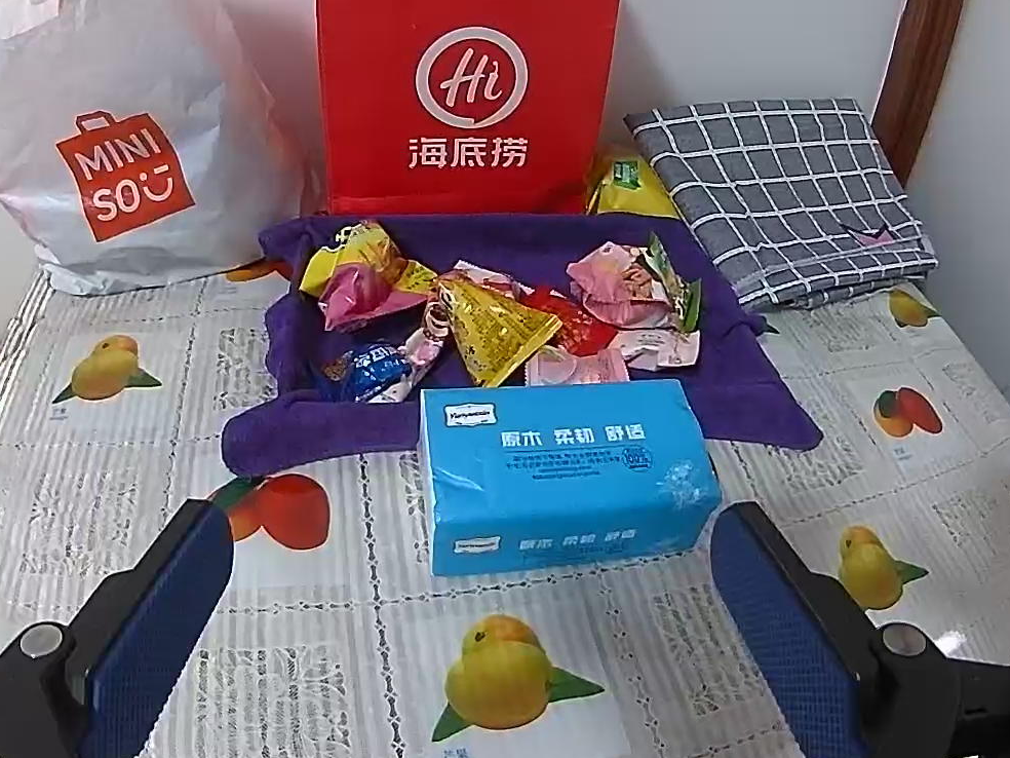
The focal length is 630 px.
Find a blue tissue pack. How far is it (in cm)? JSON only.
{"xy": [536, 475], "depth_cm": 30.8}
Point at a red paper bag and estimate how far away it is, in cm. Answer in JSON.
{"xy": [462, 34], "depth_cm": 42.1}
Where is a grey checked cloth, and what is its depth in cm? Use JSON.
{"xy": [792, 196], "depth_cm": 57.8}
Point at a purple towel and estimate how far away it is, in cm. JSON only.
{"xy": [736, 391], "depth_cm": 39.0}
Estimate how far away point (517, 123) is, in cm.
48.0
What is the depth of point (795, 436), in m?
0.399
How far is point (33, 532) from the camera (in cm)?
30.8
